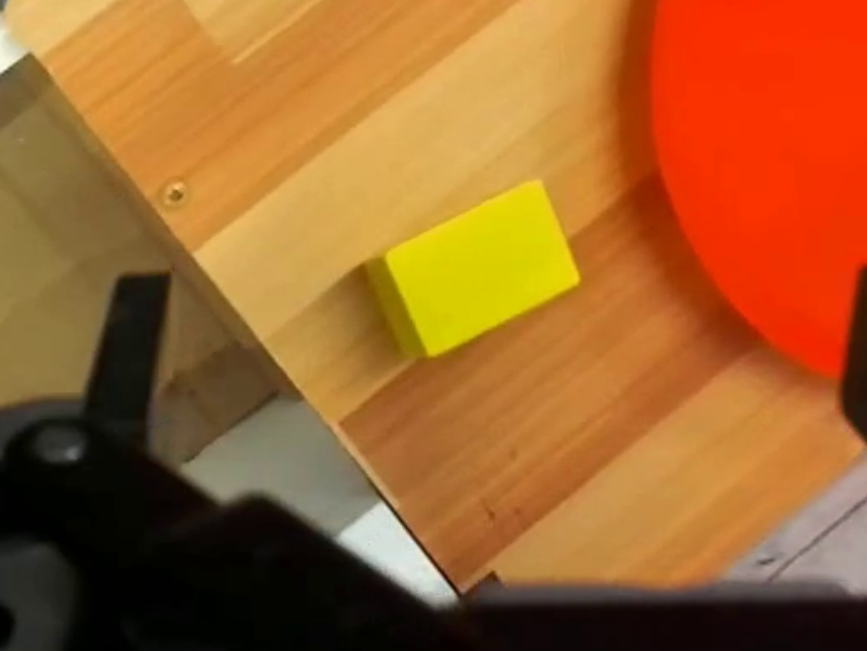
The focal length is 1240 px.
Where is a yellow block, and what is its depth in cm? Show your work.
Pixel: (484, 266)
Endpoints: (386, 316), (560, 230)
Apparent span = sqrt((560 - 386)^2 + (316 - 230)^2) = 194 px
Actual span ≈ 4.6 cm
Distance from the camera = focal length * actual span / apparent span = 1240 * 4.6 / 194 = 29.4 cm
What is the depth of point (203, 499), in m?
0.100
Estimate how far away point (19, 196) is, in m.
0.380
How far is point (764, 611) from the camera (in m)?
0.096
